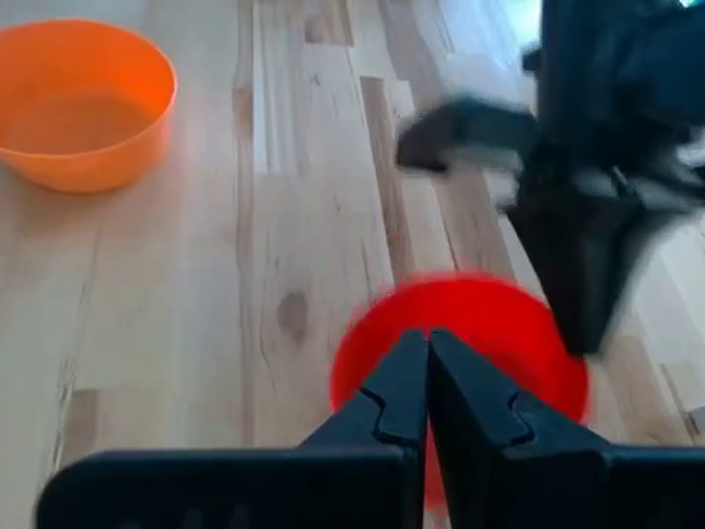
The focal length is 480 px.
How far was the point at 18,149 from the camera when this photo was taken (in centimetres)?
30.9

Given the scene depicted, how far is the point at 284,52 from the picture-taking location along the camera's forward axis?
1.347 ft

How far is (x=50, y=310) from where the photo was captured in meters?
0.263

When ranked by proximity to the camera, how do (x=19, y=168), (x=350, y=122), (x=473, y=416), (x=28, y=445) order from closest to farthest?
(x=473, y=416) < (x=28, y=445) < (x=19, y=168) < (x=350, y=122)

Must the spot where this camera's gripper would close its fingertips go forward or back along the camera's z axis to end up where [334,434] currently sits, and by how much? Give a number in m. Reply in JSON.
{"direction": "back", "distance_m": 0.048}

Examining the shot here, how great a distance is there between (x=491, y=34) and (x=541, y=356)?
0.391m

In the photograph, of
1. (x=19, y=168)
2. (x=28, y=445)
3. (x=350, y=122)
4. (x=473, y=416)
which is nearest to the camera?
(x=473, y=416)

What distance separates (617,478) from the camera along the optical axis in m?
0.034

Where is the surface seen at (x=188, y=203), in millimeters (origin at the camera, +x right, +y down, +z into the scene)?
(-105, -39, 313)

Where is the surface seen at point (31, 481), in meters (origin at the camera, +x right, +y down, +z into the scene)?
(-0.143, 0.097, 0.220)

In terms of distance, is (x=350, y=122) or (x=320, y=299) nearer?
(x=320, y=299)

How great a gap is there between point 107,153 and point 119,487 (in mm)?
277

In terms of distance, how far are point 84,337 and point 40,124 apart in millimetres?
158

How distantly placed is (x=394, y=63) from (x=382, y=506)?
1.455 ft

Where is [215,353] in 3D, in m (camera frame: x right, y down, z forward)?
(-0.074, 0.048, 0.263)

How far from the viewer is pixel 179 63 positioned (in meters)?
0.381

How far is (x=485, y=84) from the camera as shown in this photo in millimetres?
436

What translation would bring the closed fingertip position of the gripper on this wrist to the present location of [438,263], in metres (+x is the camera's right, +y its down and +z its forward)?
(0.041, -0.019, 0.212)

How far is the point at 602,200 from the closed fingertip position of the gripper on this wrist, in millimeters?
124

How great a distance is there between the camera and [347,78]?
40.7cm

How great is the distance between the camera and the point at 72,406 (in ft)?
0.784

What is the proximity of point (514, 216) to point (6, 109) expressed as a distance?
1.036ft

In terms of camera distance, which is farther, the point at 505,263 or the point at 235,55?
the point at 235,55

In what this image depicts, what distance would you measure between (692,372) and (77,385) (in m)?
0.375

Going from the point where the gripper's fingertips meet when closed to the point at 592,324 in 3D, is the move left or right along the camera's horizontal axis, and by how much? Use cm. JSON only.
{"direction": "right", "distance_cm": 8.7}

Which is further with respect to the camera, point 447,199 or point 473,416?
point 447,199

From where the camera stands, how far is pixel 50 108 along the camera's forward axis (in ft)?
1.079
